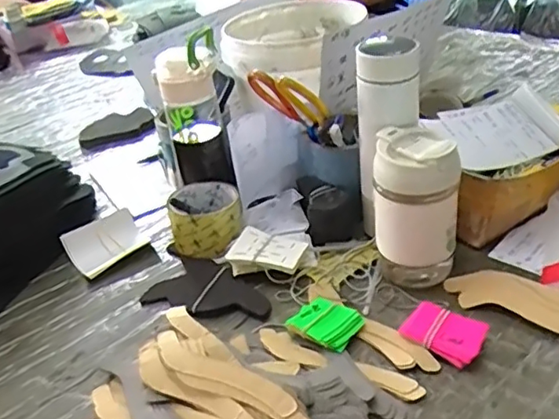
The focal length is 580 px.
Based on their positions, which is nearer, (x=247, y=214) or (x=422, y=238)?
(x=422, y=238)

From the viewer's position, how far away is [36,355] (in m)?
0.60

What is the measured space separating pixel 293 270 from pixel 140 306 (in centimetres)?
17.1

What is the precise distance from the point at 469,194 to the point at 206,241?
0.971 ft

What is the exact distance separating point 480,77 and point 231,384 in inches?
30.80

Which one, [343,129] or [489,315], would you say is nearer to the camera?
[489,315]

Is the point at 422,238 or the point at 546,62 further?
the point at 546,62

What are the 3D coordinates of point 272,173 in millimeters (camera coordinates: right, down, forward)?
(-9, -46, 744)

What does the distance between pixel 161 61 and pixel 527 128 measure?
45.1 cm

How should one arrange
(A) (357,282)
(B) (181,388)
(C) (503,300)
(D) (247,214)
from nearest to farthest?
(B) (181,388) < (C) (503,300) < (A) (357,282) < (D) (247,214)

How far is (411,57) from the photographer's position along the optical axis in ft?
1.93

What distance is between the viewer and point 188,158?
0.73 meters

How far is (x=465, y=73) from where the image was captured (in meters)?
1.05

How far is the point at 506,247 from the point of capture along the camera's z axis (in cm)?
65.2

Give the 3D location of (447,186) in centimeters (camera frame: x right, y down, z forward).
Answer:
(15.9, -2.2, 55.1)

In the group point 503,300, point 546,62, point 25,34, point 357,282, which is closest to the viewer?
point 503,300

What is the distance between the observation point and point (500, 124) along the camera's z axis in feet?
2.36

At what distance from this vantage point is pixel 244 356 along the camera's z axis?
0.55m

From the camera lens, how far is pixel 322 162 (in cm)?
70.2

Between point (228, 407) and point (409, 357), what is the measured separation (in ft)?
0.56

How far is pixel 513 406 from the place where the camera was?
47.9 centimetres

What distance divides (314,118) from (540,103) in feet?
0.94

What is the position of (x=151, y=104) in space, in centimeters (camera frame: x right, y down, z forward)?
(-20.1, -16.4, 91.1)
